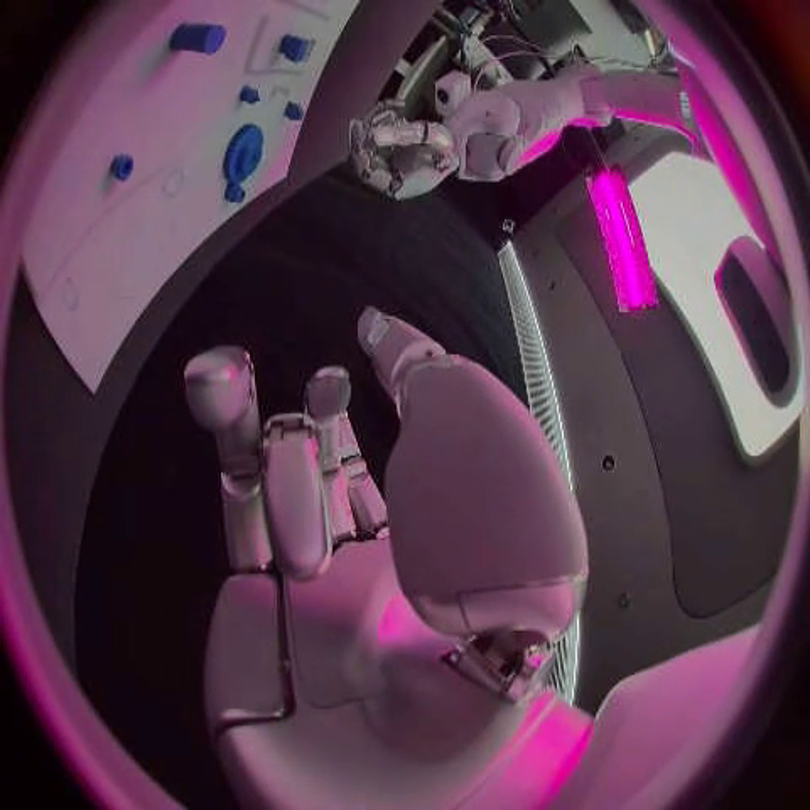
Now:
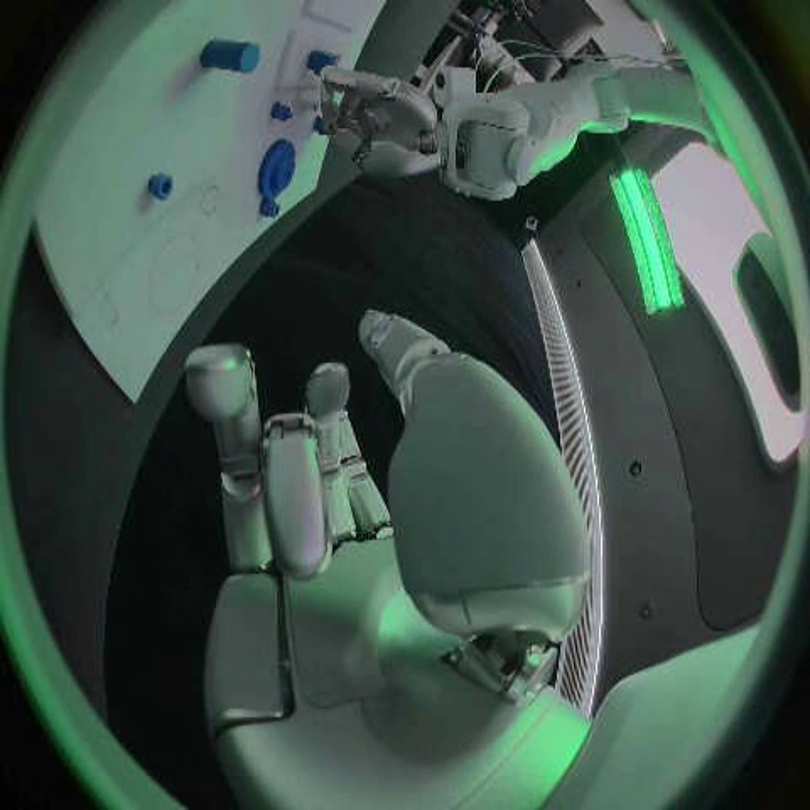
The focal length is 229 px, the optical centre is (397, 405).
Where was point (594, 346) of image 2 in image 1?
[567, 345]
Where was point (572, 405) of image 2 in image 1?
[545, 403]
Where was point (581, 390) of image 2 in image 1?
[554, 388]
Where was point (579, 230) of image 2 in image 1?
[555, 233]
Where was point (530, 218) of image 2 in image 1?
[507, 220]
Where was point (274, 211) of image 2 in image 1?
[239, 197]
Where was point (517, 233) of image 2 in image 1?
[493, 235]
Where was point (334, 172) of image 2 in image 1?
[307, 161]
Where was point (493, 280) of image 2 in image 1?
[468, 280]
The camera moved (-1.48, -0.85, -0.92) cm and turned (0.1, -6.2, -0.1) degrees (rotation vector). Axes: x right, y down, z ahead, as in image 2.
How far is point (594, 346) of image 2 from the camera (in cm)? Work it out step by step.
Match in image 1: (567, 345)
Lens distortion: too large to triangulate
Depth ≈ 125.0 cm
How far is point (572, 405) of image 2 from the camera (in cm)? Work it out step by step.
Match in image 1: (545, 403)
Lens distortion: too large to triangulate
Depth ≈ 126.9 cm
